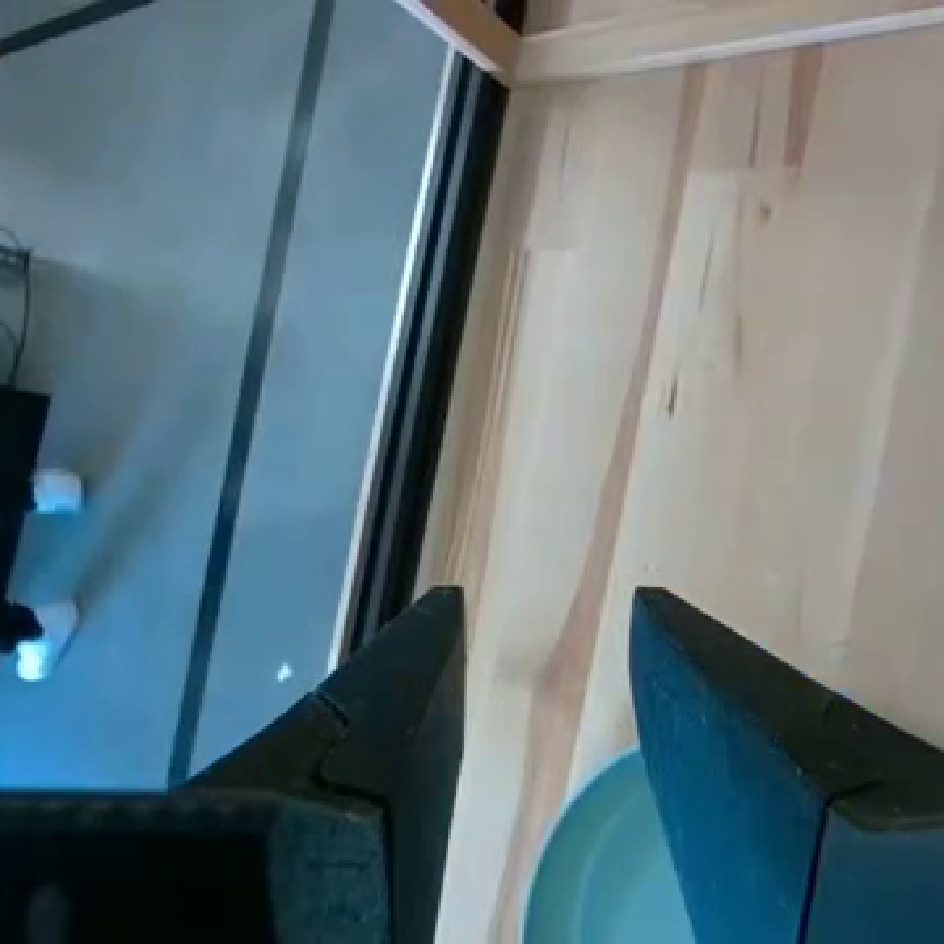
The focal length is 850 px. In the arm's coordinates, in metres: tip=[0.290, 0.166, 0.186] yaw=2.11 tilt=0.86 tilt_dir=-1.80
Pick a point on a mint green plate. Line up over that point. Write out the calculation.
Mint green plate: pixel (607, 900)
Going straight down, the gripper lands at: (927, 642)
Offset right in the image ~ -0.114 m
Offset up in the image ~ -0.091 m
Image right, in the arm's axes = (cos(yaw), sin(yaw)) = (cos(2.11), sin(2.11)) = (-0.513, 0.858)
Image up, in the arm's axes = (-sin(yaw), cos(yaw)) = (-0.858, -0.513)
Move = offset right * image right + offset up * image up = -0.114 * (-0.513, 0.858) + (-0.091) * (-0.858, -0.513) = (0.137, -0.051) m
Target = tip + move = (0.290, 0.166) + (0.137, -0.051) = (0.427, 0.115) m
Distance to move = sqrt(0.137**2 + (-0.051)**2) = 0.146 m
Already lined up (within 0.02 m)? 0.146 >= 0.02, so no
